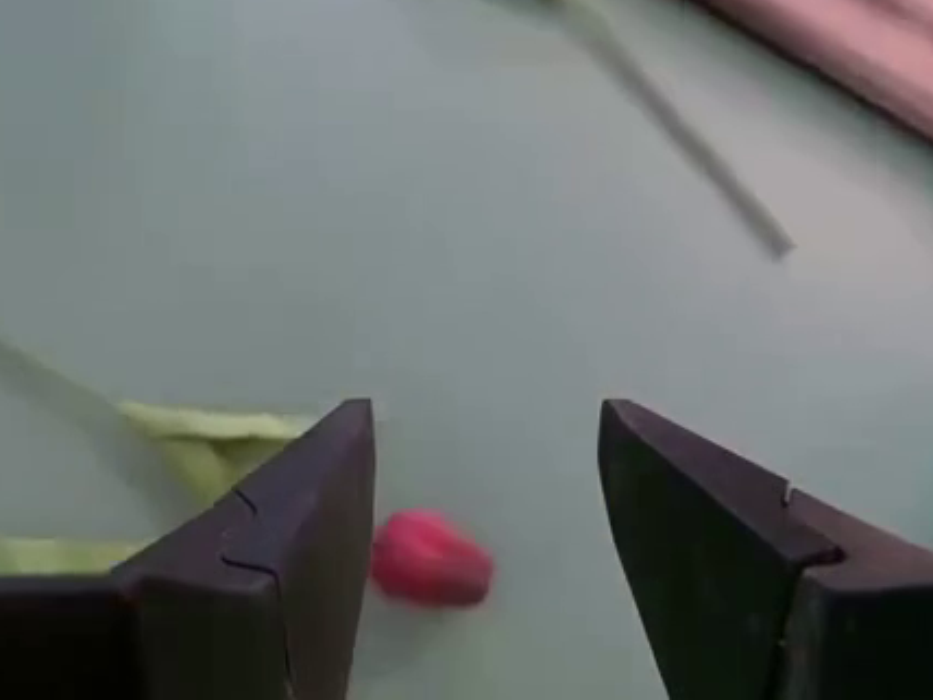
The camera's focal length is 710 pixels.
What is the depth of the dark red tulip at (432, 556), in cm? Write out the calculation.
True size ≈ 3.4 cm
Edges: (426, 607), (439, 512)
Apparent size = √((439 - 426)² + (607 - 512)²) = 96 px
Distance = focal length × true size / apparent size = 710 × 3.4 / 96 = 25.1 cm
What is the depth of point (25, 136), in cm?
33.9
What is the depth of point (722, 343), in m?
0.324
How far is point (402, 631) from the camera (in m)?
0.269
